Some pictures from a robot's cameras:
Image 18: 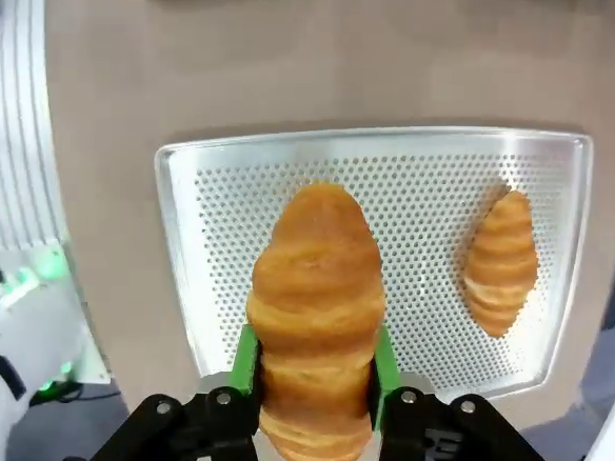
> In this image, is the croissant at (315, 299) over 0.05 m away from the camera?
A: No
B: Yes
B
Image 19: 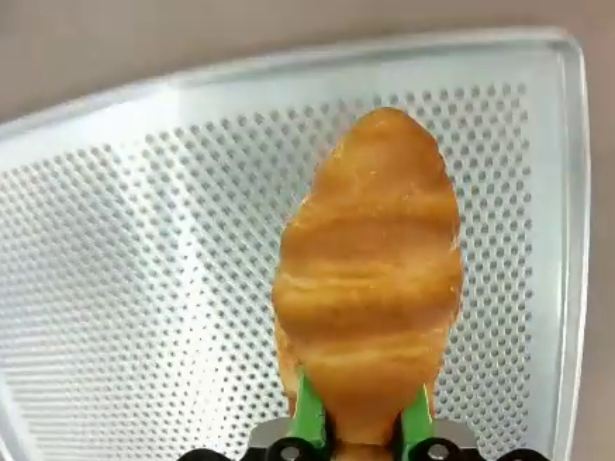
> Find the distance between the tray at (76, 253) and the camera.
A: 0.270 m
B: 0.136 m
A
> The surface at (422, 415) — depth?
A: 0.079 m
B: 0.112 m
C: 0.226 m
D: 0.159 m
B
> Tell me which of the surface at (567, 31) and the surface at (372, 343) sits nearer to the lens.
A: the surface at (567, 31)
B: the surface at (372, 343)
B
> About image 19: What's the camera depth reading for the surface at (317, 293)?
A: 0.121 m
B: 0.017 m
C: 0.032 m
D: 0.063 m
A
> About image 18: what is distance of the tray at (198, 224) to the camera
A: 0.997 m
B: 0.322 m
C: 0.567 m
B
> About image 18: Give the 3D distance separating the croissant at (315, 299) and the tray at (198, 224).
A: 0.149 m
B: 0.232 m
B
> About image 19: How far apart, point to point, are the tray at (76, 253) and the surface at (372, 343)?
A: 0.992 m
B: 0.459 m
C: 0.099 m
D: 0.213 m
D
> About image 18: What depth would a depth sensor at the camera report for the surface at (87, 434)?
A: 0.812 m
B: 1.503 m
B
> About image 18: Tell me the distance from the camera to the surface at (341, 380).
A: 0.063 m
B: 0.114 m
B
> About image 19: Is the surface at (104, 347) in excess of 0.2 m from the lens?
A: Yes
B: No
A
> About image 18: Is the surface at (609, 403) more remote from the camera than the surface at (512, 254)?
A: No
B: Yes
B
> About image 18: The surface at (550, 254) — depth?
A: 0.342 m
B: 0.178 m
A
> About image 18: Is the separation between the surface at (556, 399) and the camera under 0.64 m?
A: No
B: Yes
B
